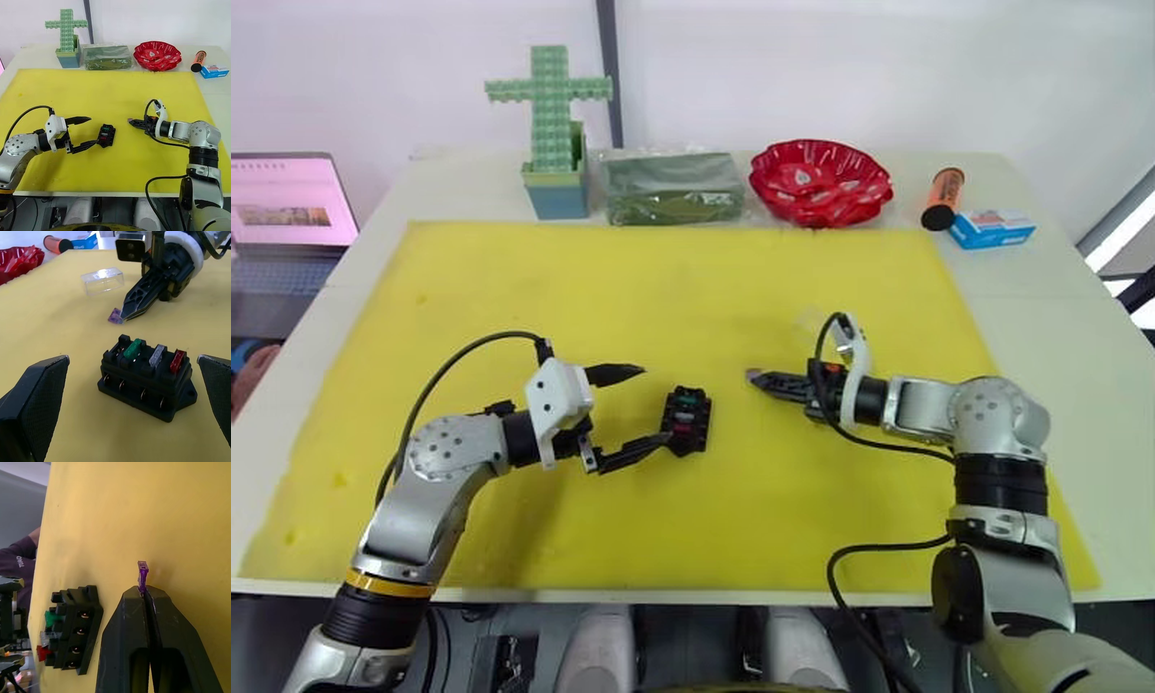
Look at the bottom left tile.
Report the point-to-point distance between the person located at [0, 563] and the purple fuse located at [143, 574]. Report lengths in inches.

40.0

Let me know whether the purple fuse located at [143, 574] is farther from the camera than 2in. Return a boolean.

True

Tell me the distance from the camera to the person located at [0, 563]. Report lengths in inches.

36.7

Tell me how far into the scene the spot at [110, 587] sits, measured from the camera. Report lengths in inches.

5.7

